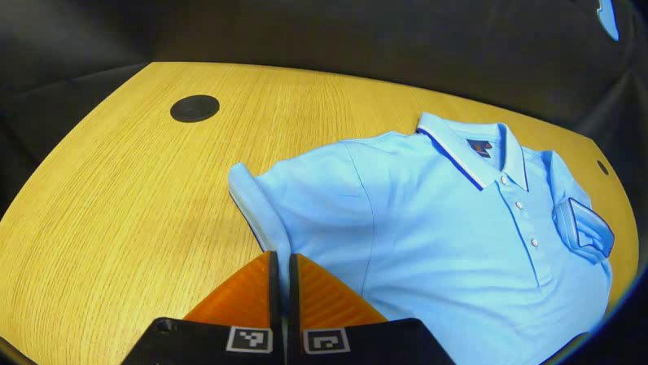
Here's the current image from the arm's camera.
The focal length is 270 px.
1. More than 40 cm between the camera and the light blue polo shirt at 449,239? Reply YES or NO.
NO
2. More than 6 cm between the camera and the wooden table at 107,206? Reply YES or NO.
YES
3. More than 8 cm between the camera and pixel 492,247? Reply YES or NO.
YES
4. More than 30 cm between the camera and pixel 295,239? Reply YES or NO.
NO
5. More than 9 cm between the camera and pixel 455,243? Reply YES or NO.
YES
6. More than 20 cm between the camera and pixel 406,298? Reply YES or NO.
NO
